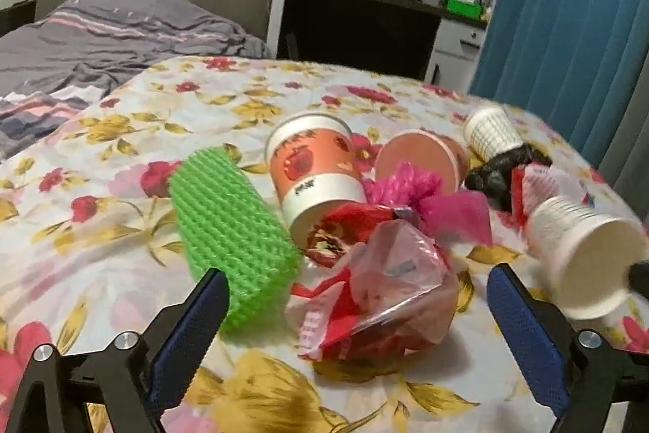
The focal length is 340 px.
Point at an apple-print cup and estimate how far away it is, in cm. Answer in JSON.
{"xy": [313, 176], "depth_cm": 21.1}
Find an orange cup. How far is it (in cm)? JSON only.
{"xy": [418, 160], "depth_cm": 25.9}
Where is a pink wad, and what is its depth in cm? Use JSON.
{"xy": [429, 193], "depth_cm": 23.7}
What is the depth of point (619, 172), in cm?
56.9
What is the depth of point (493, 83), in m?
1.259
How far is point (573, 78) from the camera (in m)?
0.768
